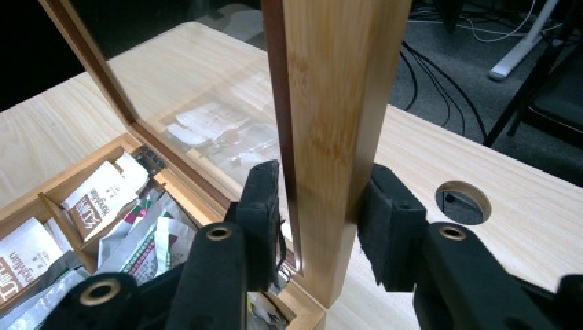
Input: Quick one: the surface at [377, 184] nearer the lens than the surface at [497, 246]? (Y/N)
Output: Y
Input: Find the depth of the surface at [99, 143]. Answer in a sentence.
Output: It's about 0.371 m away.
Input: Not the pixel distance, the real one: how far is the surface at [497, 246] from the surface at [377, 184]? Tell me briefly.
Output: Just about 0.241 m.
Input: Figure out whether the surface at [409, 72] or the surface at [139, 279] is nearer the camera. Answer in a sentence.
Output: It's the surface at [139, 279].
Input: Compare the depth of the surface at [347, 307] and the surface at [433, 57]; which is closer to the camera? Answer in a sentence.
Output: The surface at [347, 307] sits closer.
